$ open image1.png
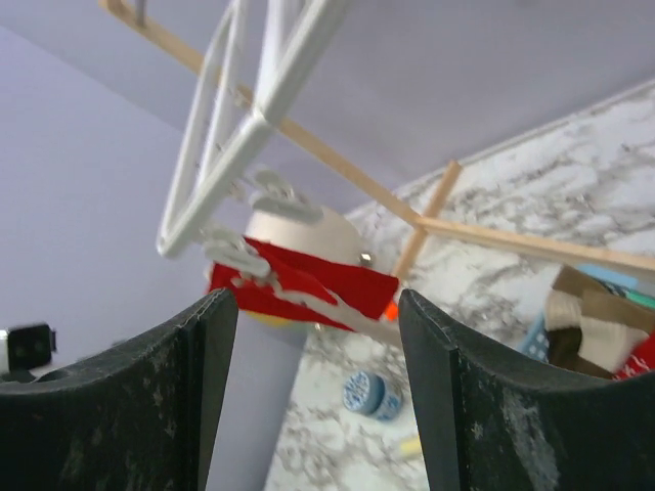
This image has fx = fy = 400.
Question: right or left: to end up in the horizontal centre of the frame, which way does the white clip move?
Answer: right

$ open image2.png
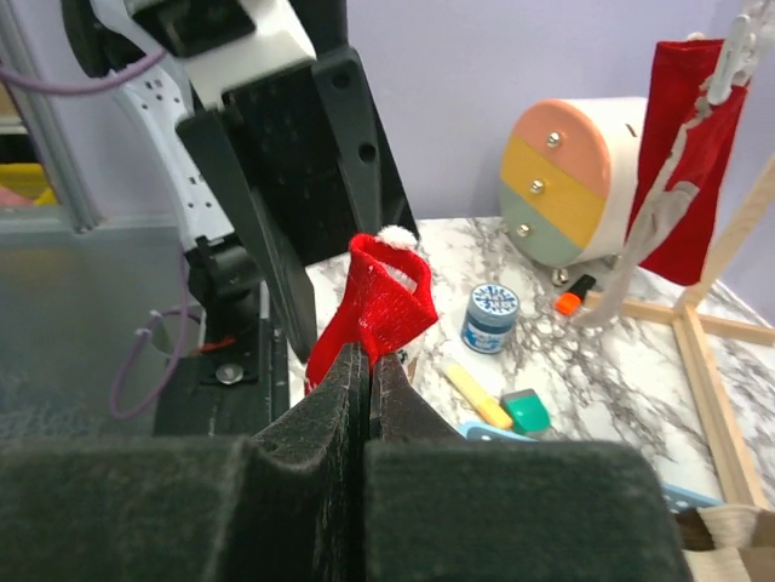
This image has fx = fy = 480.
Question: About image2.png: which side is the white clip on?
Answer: right

